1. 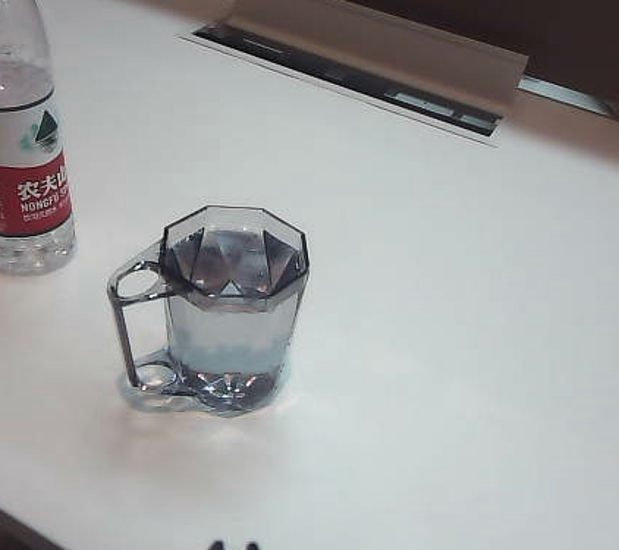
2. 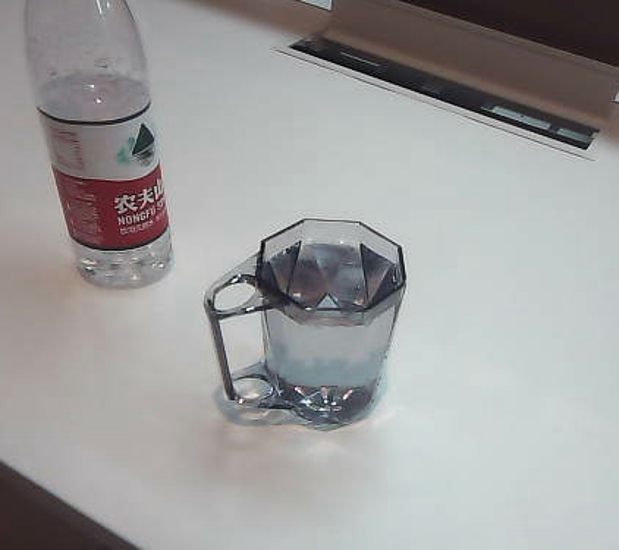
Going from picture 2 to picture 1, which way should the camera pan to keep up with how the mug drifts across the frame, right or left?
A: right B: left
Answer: B
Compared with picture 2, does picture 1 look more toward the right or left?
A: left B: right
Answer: B
